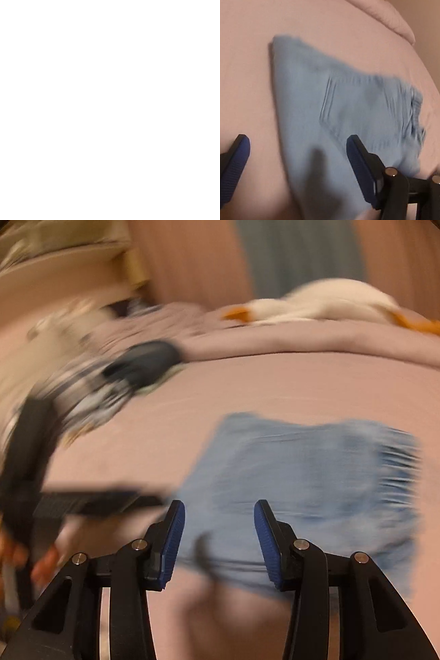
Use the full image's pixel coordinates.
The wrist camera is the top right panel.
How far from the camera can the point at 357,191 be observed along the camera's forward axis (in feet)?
0.50

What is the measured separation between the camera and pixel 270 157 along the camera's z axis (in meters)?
0.13

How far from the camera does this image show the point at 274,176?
12.3cm

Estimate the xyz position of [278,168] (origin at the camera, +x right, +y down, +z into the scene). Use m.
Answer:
(-0.040, 0.049, 0.128)

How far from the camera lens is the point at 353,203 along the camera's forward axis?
14.4 cm

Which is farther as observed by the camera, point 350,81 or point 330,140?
point 350,81

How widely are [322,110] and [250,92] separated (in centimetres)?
7.1

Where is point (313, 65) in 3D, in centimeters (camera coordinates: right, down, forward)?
(-1.7, -4.8, 18.1)

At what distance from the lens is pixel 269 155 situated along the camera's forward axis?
0.13 m

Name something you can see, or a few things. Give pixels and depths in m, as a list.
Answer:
- folded jeans [344,123]: 0.176 m

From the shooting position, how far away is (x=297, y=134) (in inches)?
5.67

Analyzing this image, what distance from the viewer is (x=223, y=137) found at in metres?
0.11

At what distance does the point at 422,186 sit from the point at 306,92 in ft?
0.42

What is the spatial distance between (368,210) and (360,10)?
0.59 metres

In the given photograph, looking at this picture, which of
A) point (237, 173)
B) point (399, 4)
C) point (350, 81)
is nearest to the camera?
point (237, 173)

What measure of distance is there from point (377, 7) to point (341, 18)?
1.043 feet

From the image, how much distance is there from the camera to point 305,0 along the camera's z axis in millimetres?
305

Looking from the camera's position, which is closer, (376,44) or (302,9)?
(302,9)
